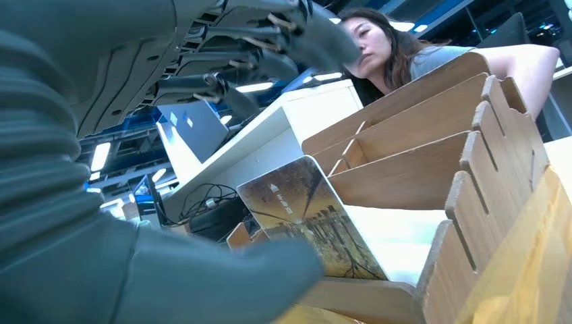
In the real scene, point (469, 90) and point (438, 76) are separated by 29 mm, point to point.
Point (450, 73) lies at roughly 187 mm from the camera.
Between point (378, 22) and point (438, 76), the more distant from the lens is point (378, 22).
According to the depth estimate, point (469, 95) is 170 mm from the camera.
